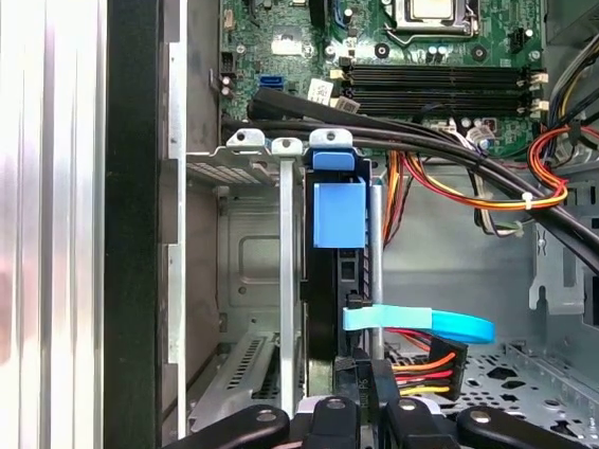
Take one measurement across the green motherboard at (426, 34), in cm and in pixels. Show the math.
True size ≈ 24.5 cm
Endpoints: (221, 34), (540, 34)
Size in the image = 540 - 221 = 319 px
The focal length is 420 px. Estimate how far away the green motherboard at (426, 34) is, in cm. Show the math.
Distance = focal length * true size / size in the image = 420 * 24.5 / 319 = 32.3 cm
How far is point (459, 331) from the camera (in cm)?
16.5
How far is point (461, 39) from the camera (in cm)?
31.8
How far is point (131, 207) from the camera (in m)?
0.148
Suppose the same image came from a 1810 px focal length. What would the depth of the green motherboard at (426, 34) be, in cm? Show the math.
Distance = focal length * true size / size in the image = 1810 * 24.5 / 319 = 139.0 cm
